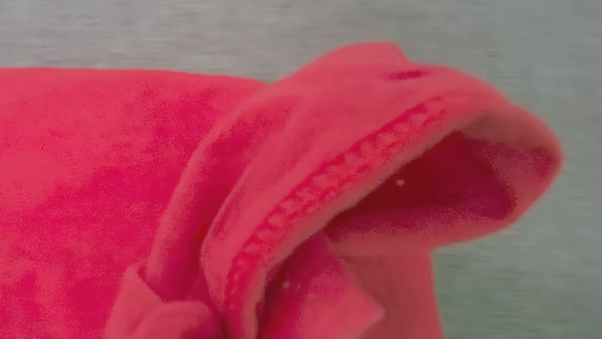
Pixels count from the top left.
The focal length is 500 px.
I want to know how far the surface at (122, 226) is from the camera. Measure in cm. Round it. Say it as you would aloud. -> sixteen centimetres
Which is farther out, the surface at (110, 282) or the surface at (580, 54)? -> the surface at (580, 54)
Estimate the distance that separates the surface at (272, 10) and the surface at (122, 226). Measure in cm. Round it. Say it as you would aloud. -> nine centimetres
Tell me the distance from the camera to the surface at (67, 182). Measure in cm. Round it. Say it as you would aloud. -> sixteen centimetres
